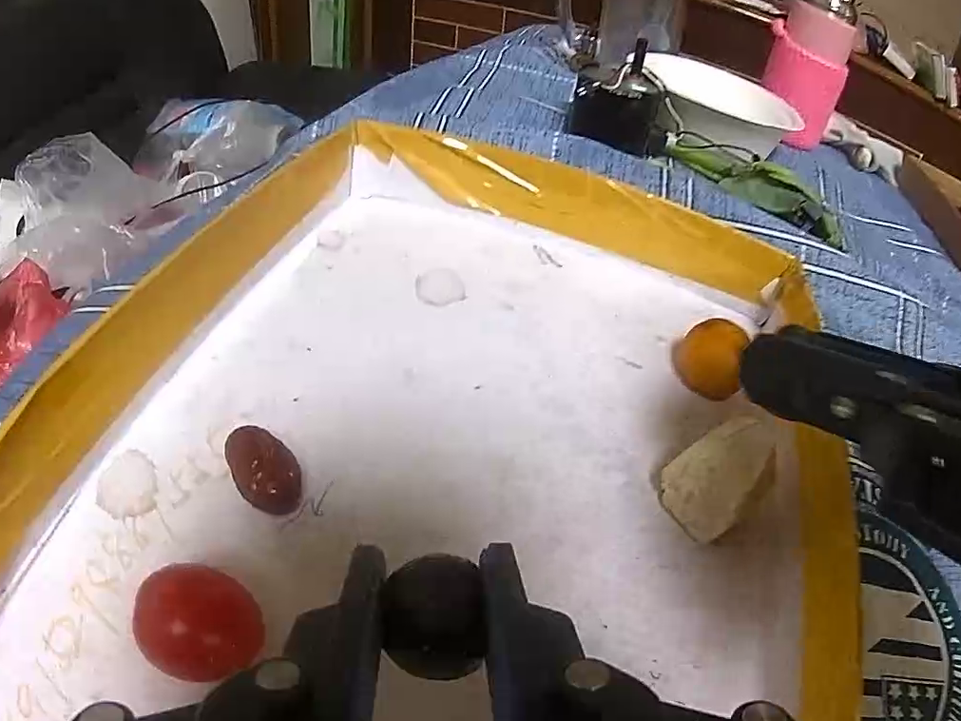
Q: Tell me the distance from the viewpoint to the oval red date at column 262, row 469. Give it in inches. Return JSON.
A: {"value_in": 6.4}
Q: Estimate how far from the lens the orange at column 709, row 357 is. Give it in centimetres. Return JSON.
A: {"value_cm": 20.7}
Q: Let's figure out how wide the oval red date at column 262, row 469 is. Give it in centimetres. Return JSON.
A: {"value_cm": 1.9}
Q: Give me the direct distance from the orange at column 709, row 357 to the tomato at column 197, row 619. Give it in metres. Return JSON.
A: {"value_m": 0.196}
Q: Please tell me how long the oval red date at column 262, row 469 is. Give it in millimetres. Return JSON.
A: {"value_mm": 30}
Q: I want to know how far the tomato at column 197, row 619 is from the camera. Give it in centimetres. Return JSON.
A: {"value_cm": 12.0}
